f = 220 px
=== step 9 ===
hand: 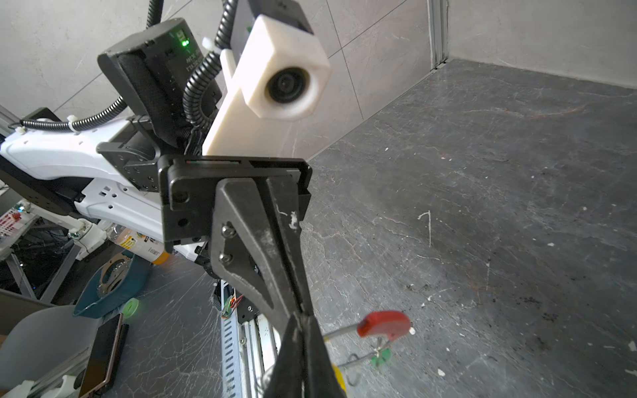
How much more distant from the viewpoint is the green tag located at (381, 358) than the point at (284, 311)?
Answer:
19.9 cm
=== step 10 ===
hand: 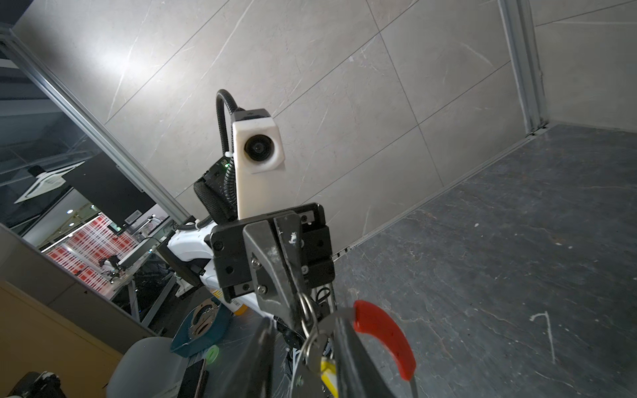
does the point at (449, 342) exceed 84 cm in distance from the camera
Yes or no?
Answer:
no
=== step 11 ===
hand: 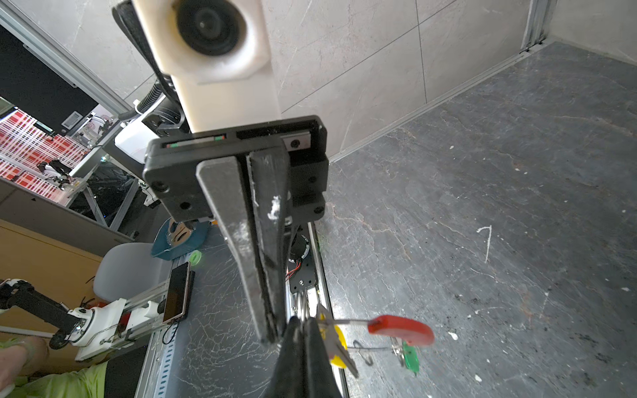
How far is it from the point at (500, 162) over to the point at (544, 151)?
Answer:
6.7 cm
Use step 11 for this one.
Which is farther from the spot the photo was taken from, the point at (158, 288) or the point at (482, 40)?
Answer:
the point at (158, 288)
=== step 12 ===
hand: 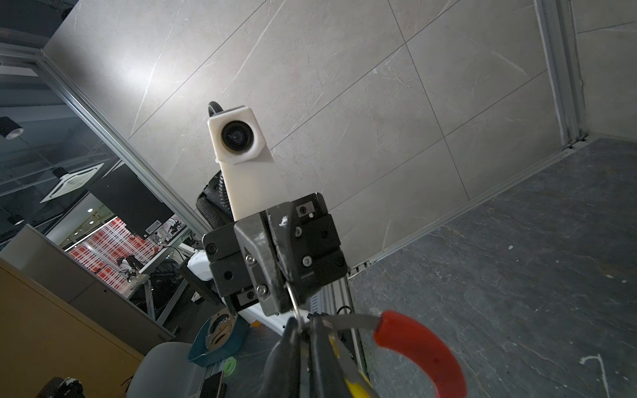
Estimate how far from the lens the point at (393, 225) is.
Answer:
72.6 cm
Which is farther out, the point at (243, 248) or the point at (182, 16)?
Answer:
the point at (182, 16)
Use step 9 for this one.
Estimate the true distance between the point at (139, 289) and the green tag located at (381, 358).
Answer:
71.0 cm
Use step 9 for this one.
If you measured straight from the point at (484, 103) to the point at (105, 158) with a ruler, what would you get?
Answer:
67.8 cm
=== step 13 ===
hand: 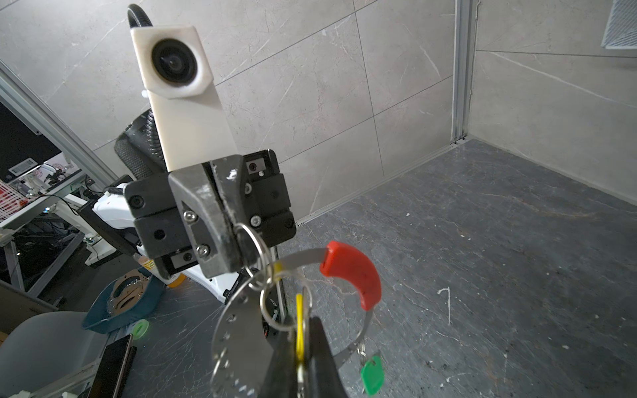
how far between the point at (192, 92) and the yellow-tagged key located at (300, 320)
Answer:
12.7 cm
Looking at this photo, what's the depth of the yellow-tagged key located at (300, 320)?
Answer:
8.5 cm
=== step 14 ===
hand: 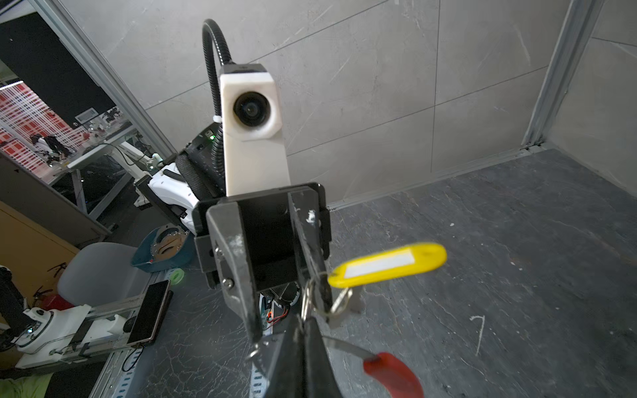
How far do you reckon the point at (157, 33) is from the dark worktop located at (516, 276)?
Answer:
87.2 cm
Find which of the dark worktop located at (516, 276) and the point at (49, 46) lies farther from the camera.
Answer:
the point at (49, 46)
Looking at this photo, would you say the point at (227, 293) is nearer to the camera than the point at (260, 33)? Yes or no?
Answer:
yes
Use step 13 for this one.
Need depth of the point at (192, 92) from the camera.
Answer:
12.9 cm
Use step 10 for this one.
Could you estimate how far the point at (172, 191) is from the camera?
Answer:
69.5 cm
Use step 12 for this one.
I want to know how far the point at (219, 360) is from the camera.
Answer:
76.2 cm
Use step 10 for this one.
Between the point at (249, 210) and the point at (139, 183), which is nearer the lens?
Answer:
the point at (249, 210)
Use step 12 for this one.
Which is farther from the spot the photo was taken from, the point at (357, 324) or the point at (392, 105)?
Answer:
the point at (392, 105)
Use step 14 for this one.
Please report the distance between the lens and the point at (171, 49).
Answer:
50.2 cm
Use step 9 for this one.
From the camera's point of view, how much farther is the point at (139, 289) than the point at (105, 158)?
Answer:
45.1 cm
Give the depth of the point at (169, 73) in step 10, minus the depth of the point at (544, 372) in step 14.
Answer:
23.4 cm
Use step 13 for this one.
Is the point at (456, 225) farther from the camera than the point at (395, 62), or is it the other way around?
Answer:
the point at (395, 62)
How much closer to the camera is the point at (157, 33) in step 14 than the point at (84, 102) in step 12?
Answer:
9.8 cm
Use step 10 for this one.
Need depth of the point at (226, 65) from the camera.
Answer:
57.4 cm
